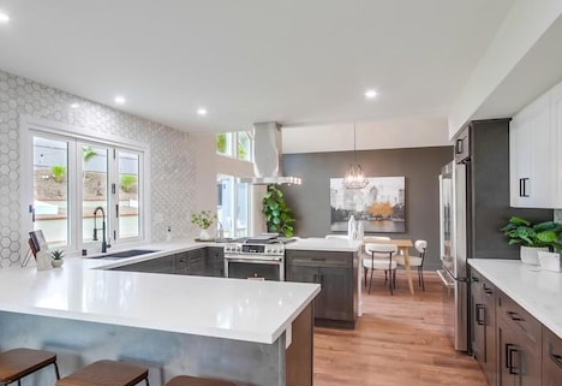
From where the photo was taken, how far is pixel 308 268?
4146mm

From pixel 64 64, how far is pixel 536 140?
3.25 meters

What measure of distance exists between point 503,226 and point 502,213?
0.10m

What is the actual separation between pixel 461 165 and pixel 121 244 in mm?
3388

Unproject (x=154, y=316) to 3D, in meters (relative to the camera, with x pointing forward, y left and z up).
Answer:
(1.51, 0.53, -0.51)

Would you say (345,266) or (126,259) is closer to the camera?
(126,259)

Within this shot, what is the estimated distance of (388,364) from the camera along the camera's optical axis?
3172 millimetres

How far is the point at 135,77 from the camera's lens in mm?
2995

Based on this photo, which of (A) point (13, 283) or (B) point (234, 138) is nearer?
(A) point (13, 283)

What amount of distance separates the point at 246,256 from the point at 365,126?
457cm

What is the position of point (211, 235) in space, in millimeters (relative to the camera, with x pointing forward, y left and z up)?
(5757, 1076, -656)

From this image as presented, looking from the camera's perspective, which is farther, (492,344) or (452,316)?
(452,316)

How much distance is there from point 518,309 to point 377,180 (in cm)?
600

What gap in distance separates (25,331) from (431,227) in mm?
7135

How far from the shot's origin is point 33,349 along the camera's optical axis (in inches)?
76.5

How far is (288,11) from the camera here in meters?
2.08

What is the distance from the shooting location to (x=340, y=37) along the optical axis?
94.7 inches

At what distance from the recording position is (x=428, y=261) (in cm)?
769

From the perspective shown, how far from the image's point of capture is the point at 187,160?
5226 millimetres

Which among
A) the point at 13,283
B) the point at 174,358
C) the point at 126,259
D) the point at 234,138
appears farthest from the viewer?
the point at 234,138

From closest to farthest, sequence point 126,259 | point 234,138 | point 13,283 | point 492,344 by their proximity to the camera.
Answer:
1. point 13,283
2. point 492,344
3. point 126,259
4. point 234,138

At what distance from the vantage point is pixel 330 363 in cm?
319

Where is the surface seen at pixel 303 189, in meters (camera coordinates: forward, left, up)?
(8.45, -0.47, 0.06)
